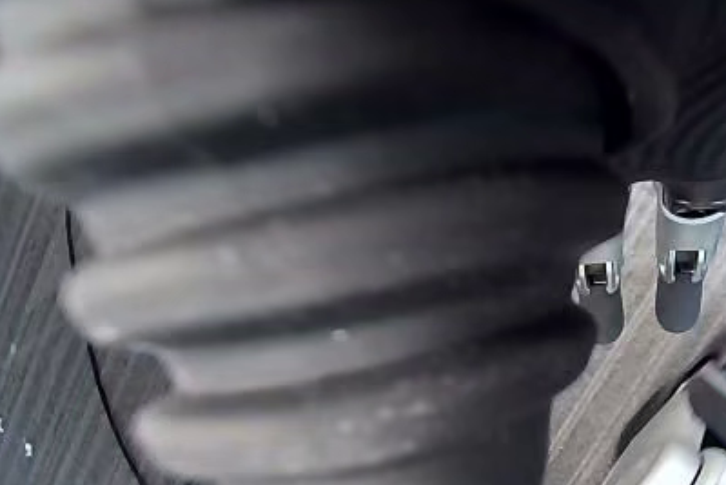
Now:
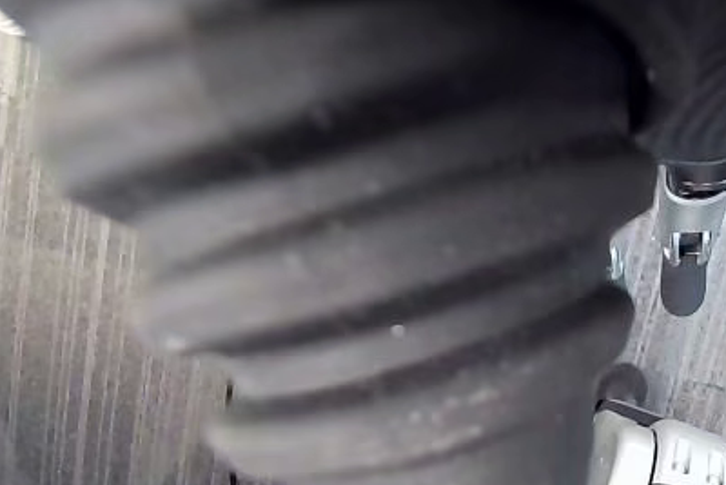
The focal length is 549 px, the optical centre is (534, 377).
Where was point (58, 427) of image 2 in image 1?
hidden
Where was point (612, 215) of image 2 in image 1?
on the gripper
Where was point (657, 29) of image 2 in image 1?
on the gripper
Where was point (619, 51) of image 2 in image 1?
on the gripper
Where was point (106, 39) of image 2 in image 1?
on the gripper
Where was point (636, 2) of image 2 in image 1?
on the gripper
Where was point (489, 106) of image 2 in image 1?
on the gripper
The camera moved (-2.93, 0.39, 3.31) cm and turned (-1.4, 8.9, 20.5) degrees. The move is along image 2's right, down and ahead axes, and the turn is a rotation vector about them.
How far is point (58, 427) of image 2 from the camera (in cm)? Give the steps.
Same point in image 1: hidden, so can't triangulate
Depth by eye ≈ 69.1 cm
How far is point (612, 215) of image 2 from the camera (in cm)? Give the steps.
Same point in image 1: it moves with the camera, so can't triangulate
Depth by eye ≈ 5.4 cm
